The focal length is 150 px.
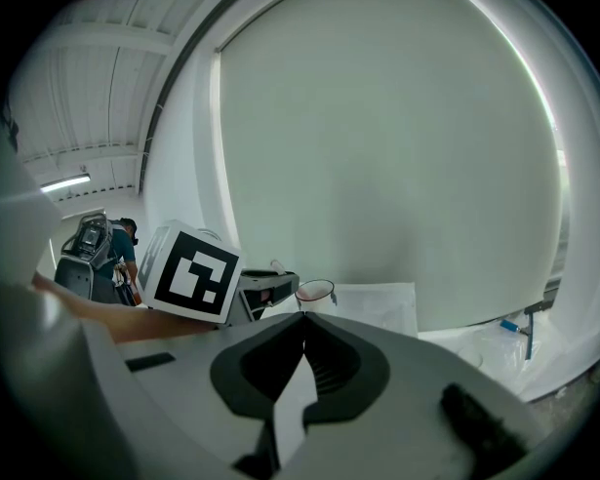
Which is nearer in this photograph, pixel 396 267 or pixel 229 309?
pixel 229 309

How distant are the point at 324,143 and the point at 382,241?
38.7cm

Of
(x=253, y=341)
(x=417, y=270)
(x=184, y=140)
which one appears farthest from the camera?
(x=184, y=140)

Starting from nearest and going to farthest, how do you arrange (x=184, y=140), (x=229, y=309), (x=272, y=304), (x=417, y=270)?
(x=229, y=309), (x=272, y=304), (x=417, y=270), (x=184, y=140)

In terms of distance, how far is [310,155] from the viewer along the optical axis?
0.488m

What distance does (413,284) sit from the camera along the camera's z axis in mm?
245

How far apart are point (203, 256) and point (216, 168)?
0.824 meters

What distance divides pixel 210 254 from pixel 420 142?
1.834ft

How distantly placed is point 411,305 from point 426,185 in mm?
349

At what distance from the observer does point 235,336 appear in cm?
6.4

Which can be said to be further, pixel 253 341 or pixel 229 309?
pixel 229 309

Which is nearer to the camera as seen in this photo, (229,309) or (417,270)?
(229,309)

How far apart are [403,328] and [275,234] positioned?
559 mm

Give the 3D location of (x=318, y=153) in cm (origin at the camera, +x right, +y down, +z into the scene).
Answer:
(6.4, -30.4, 47.2)

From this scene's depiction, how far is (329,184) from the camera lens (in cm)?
48.4

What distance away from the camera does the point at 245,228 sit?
0.735 metres

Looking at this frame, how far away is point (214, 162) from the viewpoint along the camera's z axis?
2.262 ft

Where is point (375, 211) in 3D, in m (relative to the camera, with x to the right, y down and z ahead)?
(0.239, -0.092, 0.433)

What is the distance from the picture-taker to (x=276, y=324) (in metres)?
0.086

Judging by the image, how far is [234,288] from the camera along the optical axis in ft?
0.367

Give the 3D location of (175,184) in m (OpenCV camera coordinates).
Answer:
(-0.604, -0.266, 0.566)

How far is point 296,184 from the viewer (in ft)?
1.782

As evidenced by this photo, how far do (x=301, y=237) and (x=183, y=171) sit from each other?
2.227 ft
